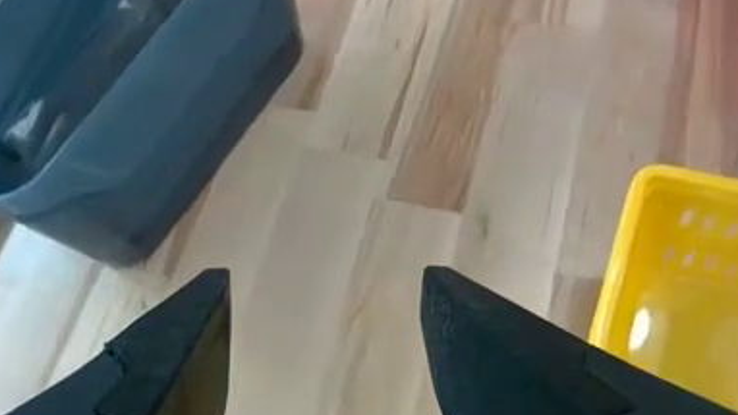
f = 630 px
Is the surface at 308,387 nearer to the camera than the surface at 228,188, or the other way round?
A: the surface at 228,188 B: the surface at 308,387
B
Is the surface at 101,180 nearer to the camera than the surface at 439,195, or the other way round?
A: the surface at 439,195 B: the surface at 101,180
B
The surface at 180,222 is how far from the camera?
A: 101.6cm B: 32.7cm C: 57.7cm
B
50cm — is the surface at 507,253 closer than that to the camera?
A: Yes B: No
A
I'd like to know the distance between the surface at 313,197 and the surface at 308,387.
A: 4.5cm B: 19.9cm C: 9.5cm
C
What distance separates the surface at 101,180 from the surface at 439,195?
A: 15.9cm B: 10.6cm
A
Quick one: depth of the surface at 313,197?
A: 32.2cm B: 64.1cm C: 16.2cm D: 8.1cm
A
